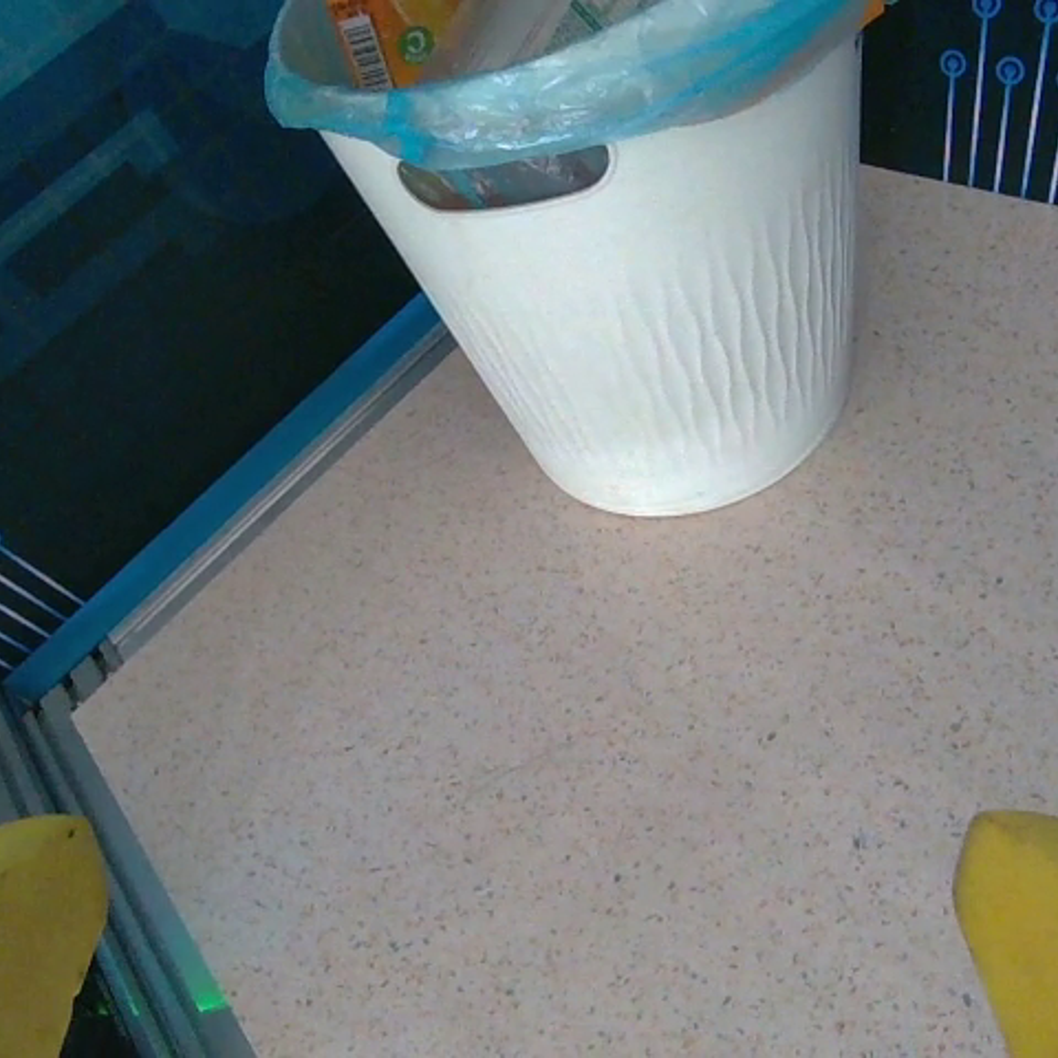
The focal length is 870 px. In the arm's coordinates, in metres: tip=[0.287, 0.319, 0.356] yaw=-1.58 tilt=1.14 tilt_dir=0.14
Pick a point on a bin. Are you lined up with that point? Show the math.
Bin: pixel (688, 289)
Where the gripper would land, going straight down: below the picture
Error right in the picture ≈ 0.025 m
Error up in the picture ≈ 0.289 m
Picture right, in the arm's axes = (cos(yaw), sin(yaw)) = (cos(-1.58), sin(-1.58)) = (-0.009, -1.000)
Picture up, in the arm's axes = (-sin(yaw), cos(yaw)) = (1.000, -0.009)
Move = error right × picture right + error up × picture up = 0.025 × (-0.009, -1.000) + 0.289 × (1.000, -0.009) = (0.289, -0.028) m
New position = tip + move = (0.287, 0.319) + (0.289, -0.028) = (0.576, 0.291) m
Length of the move = √(0.289² + (-0.028)²) = 0.290 m
Lined up (within 0.02 m)? 0.290 ≥ 0.02, so no
